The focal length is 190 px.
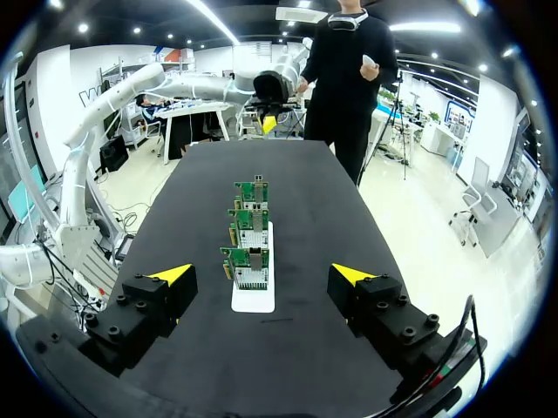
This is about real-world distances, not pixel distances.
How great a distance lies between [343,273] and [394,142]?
13.183ft

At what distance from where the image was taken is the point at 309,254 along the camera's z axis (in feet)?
1.27

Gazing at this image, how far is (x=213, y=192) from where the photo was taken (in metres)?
0.56

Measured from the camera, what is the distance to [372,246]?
0.39 meters

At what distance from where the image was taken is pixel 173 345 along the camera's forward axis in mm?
227

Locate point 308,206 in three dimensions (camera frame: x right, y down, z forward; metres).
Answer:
(0.109, 0.009, 0.504)

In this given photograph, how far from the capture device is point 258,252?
228mm

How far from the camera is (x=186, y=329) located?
25.7 cm

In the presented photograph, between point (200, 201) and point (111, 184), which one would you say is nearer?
point (200, 201)

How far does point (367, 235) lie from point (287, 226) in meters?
0.21

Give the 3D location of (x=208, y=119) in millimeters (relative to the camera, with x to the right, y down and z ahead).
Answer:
(-882, -1237, 2416)

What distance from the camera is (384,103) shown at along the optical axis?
7.443 ft

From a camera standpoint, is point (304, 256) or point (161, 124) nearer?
point (304, 256)

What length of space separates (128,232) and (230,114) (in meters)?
1.91

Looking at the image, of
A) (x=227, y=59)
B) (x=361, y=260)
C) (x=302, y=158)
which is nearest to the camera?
(x=361, y=260)

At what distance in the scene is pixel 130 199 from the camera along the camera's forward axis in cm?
173.4

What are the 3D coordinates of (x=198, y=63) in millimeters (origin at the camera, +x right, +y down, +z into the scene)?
(-2123, -4245, 4049)

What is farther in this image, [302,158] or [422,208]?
[422,208]

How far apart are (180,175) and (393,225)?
1764 mm

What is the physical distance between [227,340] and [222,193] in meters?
0.41

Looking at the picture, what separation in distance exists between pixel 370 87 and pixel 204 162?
2.881 ft

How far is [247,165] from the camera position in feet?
2.22

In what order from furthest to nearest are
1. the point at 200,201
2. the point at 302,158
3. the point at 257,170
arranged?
the point at 302,158
the point at 257,170
the point at 200,201
